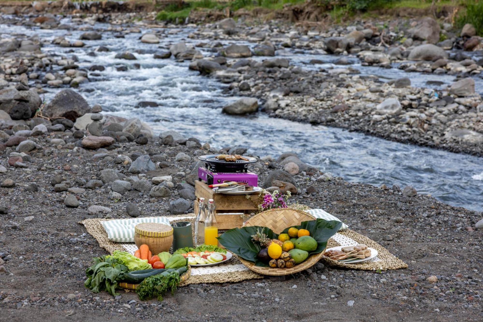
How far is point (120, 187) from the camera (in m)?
7.316
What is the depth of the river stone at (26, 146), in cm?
871.9
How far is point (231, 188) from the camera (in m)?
5.141
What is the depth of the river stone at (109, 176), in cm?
762.1
